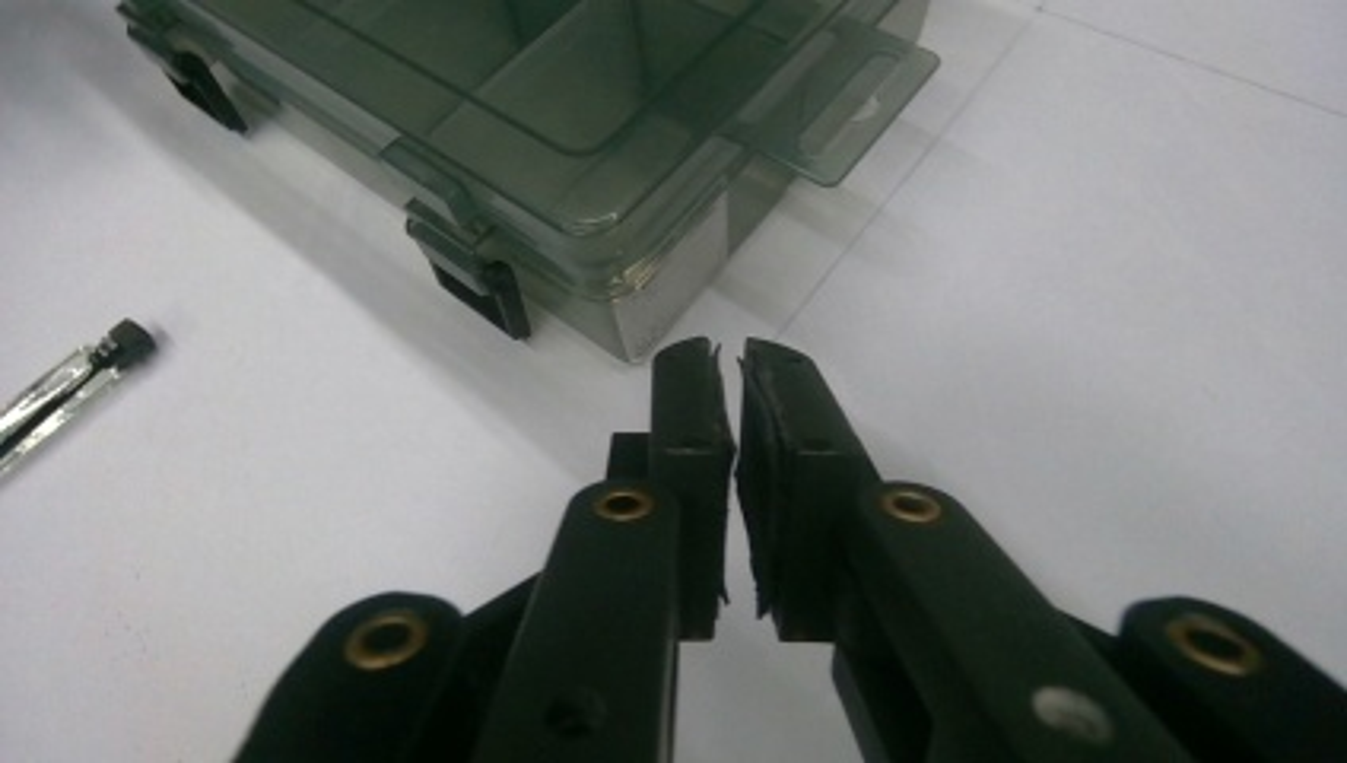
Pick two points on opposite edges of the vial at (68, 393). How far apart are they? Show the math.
True size ≈ 1.1 cm
Endpoints: (48, 369), (80, 408)
Size in the image = √((80 − 48)² + (408 − 369)²) = 50 px
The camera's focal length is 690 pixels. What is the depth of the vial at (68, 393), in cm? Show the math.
Depth = focal length × true size ÷ size in the image = 690 × 1.1 ÷ 50 = 15.2 cm
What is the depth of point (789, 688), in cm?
12.5
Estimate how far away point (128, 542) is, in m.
0.15
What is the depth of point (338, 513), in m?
0.15
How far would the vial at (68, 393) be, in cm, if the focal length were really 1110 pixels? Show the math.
Depth = focal length × true size ÷ size in the image = 1110 × 1.1 ÷ 50 = 24.4 cm
